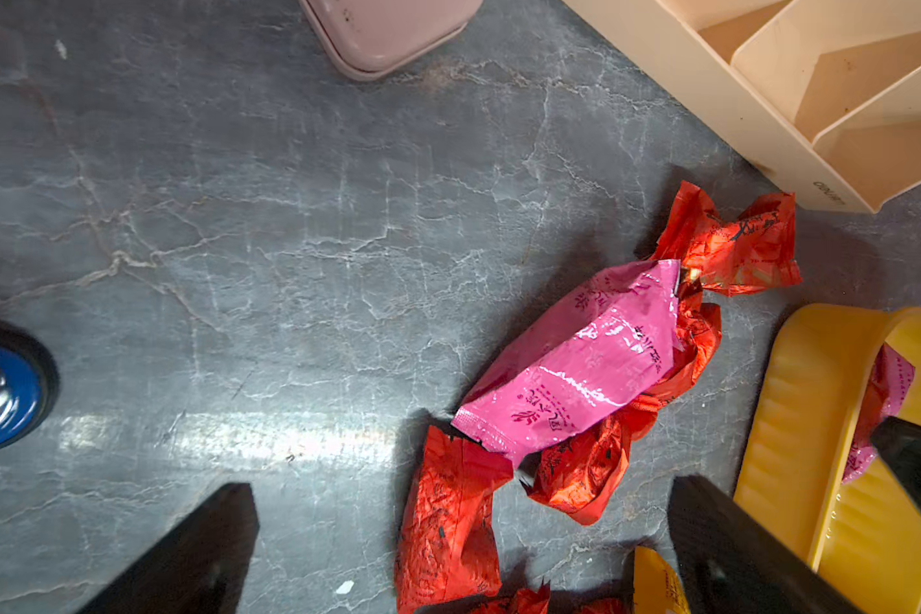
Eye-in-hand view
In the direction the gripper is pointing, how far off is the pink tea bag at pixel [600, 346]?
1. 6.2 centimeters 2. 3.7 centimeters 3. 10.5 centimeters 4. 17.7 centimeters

3.

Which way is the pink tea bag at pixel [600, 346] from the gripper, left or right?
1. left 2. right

2.

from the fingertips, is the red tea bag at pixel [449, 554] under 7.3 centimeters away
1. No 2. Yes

1.

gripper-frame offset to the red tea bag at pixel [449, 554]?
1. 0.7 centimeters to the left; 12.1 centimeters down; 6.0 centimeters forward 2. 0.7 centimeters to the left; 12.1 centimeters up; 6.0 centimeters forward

1.

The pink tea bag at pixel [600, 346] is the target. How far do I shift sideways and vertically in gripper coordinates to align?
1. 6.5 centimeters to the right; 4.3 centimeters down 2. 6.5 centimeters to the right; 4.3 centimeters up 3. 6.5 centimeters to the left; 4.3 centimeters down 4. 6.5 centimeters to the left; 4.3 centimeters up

1.

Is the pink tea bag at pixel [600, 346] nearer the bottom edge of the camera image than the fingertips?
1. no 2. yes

1.

